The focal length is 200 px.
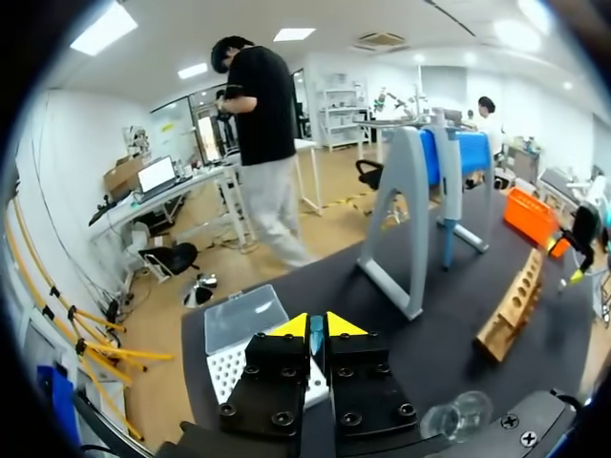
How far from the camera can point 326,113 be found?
3833 millimetres

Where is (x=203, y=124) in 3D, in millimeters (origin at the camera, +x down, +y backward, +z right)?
(-2985, -4071, -2908)

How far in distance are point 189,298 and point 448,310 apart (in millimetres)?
1675

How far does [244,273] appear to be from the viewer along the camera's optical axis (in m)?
1.55

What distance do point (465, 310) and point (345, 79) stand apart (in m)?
5.05

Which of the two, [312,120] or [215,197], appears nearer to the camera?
[215,197]

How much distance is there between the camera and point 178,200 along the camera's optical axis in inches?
107.13

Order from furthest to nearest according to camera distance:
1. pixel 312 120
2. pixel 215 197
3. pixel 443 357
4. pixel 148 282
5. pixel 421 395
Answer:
pixel 312 120
pixel 215 197
pixel 148 282
pixel 443 357
pixel 421 395

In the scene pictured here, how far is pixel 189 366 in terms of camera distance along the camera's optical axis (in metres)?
0.25

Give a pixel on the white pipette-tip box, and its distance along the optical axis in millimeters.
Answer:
(243, 329), 297 millimeters

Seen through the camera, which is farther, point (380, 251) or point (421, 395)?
point (380, 251)

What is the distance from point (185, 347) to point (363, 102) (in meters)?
5.34

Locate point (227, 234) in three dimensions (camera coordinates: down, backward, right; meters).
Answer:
(-0.051, -2.019, -0.935)

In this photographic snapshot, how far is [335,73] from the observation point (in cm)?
344.0

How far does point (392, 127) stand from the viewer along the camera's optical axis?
100.81 inches

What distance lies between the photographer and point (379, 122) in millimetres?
2763

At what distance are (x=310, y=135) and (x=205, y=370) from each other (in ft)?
18.18

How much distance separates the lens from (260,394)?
6.1 cm
